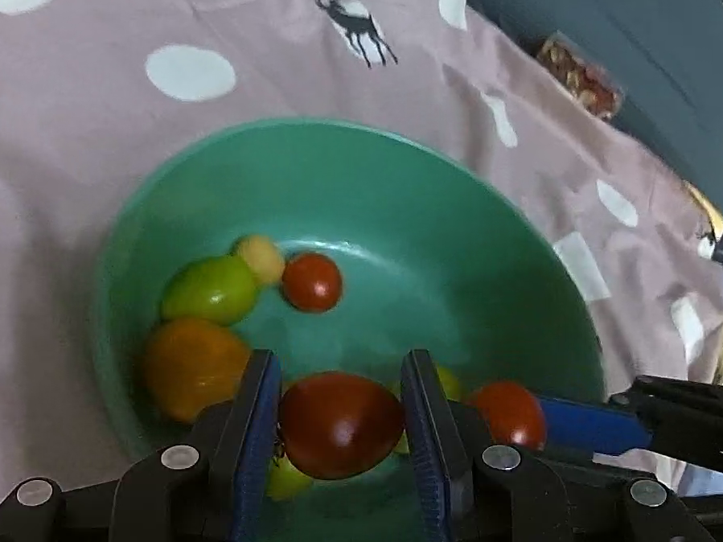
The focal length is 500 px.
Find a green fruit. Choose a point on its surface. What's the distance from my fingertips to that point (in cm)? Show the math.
Where the fingertips would meet: at (344, 364), depth ≈ 13.1 cm
Green fruit: at (217, 290), depth ≈ 21.4 cm
Forward = object depth - fingertip depth = 21.4 - 13.1 = 8.3 cm
Right of the fingertips ≈ -5.6 cm
Down from the fingertips ≈ -1.0 cm
Straight-line distance = sqrt(forward^2 + right^2 + down^2) = sqrt(8.3^2 + (-5.6)^2 + (-1.0)^2) = 10.1 cm
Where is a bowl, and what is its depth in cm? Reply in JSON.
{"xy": [445, 268], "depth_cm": 27.5}
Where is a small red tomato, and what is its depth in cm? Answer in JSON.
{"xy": [511, 410], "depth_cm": 13.9}
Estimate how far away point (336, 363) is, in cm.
24.1
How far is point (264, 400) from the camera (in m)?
0.099
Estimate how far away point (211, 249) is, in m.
0.237
